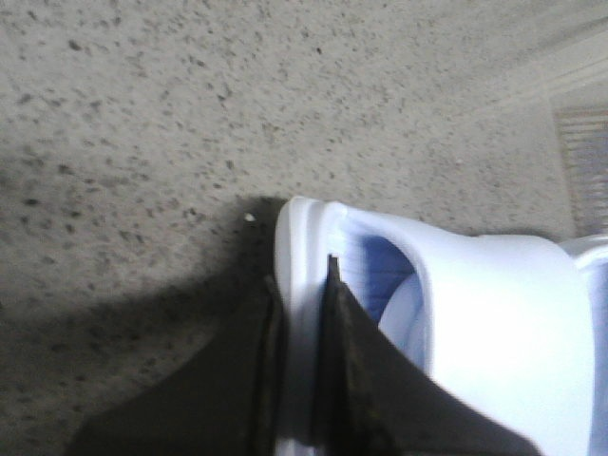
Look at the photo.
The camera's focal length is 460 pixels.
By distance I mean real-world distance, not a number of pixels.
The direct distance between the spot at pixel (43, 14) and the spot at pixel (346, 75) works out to 12 cm.
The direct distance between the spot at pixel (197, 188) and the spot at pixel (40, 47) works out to 5 cm.
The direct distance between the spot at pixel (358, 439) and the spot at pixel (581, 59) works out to 52 cm.
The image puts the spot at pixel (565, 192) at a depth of 36 cm.
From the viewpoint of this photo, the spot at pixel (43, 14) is 12 cm away.
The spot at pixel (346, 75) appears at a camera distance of 20 cm.
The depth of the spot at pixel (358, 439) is 7 cm.
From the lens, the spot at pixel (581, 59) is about 47 cm away.
